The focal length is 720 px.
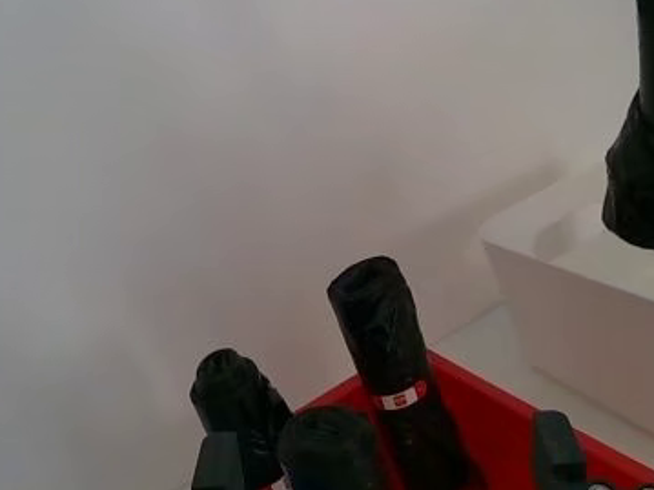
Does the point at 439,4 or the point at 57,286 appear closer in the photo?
the point at 57,286

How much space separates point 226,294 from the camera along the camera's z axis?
0.538m

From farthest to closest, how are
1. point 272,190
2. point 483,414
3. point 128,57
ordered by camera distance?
1. point 272,190
2. point 128,57
3. point 483,414

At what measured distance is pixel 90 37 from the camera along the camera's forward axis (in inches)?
18.02

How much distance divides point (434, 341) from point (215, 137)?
267 millimetres

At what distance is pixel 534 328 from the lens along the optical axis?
51.6cm

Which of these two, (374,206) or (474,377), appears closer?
(474,377)

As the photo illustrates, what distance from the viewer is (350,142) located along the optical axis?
55.6 cm

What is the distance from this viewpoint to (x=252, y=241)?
0.538 m

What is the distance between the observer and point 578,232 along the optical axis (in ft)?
1.927

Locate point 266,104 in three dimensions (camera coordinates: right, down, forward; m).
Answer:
(-0.043, -0.102, 0.519)

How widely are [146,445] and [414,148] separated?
30.6 cm

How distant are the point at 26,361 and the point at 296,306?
19.5cm

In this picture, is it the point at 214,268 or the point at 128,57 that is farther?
the point at 214,268

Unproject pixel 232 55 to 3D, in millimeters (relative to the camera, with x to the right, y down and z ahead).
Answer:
(-66, -133, 500)

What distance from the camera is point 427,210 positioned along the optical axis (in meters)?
0.602

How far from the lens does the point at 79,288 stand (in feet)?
1.606

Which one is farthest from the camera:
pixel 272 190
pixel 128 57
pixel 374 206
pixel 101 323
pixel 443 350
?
pixel 443 350

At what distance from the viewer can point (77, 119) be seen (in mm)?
465

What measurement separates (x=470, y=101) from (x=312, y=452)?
39.4 cm

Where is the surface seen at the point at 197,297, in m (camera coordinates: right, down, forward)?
(-0.093, 0.038, 0.528)

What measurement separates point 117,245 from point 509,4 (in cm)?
37.2

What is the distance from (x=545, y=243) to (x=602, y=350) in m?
0.142
